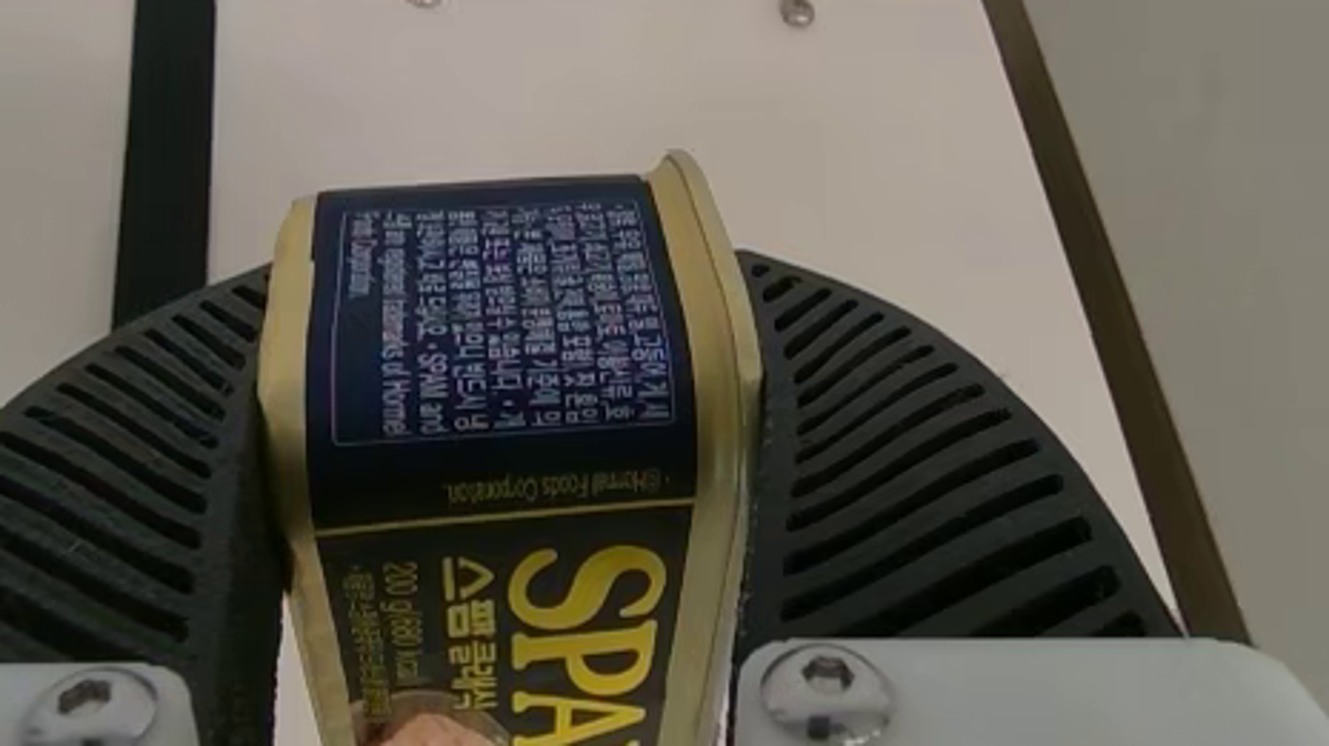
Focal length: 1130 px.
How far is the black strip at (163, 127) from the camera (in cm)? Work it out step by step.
Physical span ≈ 2.4 cm
Endpoints: (128, 125), (213, 131)
Apparent span = √((213 - 128)² + (131 - 125)²) = 85 px
Depth = focal length × physical span / apparent span = 1130 × 2.4 / 85 = 31.9 cm
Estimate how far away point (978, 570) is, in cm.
8.0
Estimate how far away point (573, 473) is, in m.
0.10
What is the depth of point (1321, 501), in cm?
38.4
